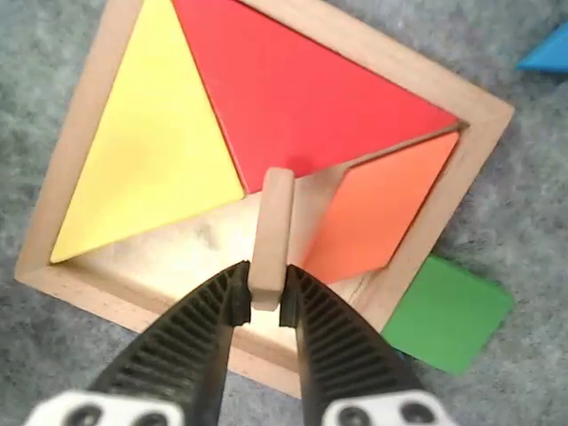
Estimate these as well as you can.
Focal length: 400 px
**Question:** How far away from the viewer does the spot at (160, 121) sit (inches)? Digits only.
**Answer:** 4.8

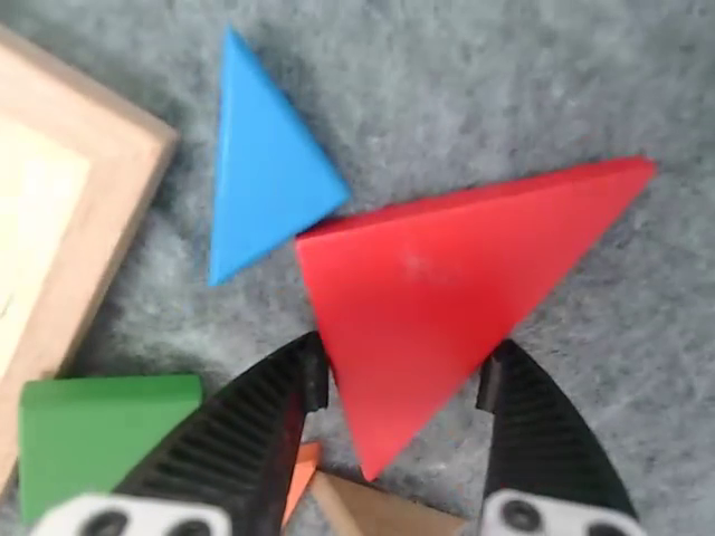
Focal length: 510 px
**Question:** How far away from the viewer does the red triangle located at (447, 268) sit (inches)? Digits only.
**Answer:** 3.9

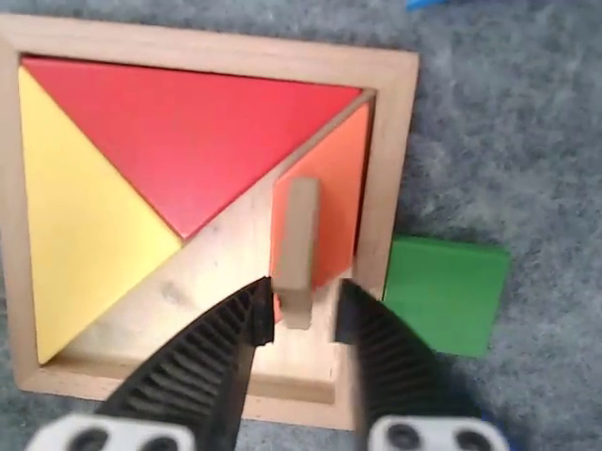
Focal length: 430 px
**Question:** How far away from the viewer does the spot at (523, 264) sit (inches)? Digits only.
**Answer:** 5.3

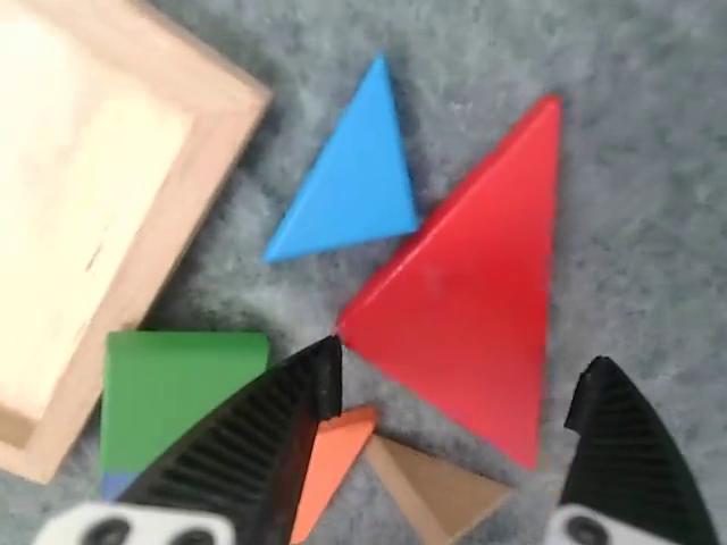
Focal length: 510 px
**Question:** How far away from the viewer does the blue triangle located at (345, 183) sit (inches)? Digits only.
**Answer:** 4.0

